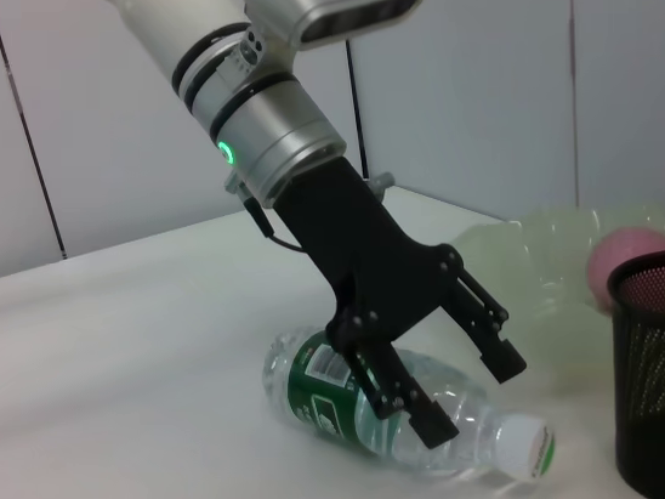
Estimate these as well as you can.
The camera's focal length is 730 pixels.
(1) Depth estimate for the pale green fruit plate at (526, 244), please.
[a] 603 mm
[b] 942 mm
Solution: a
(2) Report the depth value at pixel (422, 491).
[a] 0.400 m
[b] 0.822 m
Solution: a
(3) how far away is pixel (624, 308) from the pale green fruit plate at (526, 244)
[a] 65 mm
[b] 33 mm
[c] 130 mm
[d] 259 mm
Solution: d
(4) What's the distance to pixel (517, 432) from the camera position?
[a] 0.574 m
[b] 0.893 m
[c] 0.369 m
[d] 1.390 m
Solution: c
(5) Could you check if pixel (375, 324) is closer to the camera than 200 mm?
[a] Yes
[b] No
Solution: b
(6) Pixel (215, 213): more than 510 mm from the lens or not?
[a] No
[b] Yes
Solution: b
